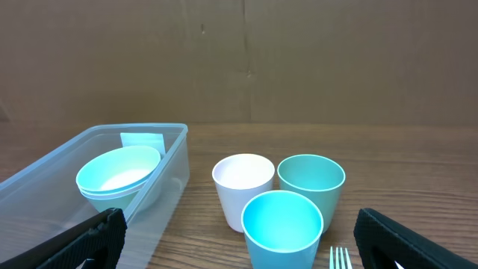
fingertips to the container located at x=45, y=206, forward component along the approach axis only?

To be level with the container located at x=45, y=206, the gripper must still advance 18.4 cm.

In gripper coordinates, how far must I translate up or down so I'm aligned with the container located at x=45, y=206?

The TCP, moving up or down in the tool frame to center on the container located at x=45, y=206, needs to go 15.7 cm down.

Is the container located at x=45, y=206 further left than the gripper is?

Yes.

